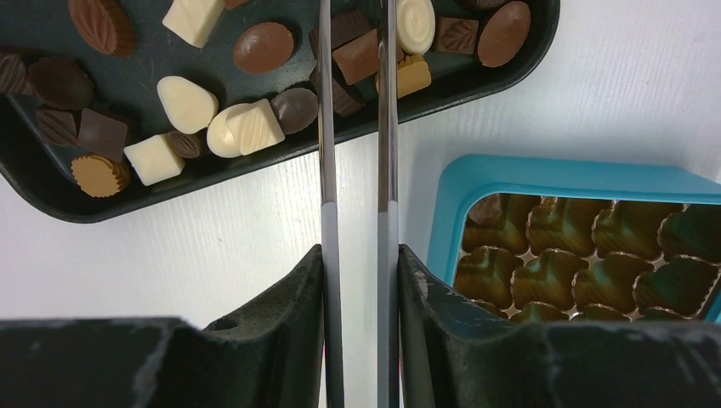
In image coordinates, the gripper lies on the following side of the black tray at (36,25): right.
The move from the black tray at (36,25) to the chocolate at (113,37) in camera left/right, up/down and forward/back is 5.2 cm right, 1.2 cm down and 1.0 cm back.
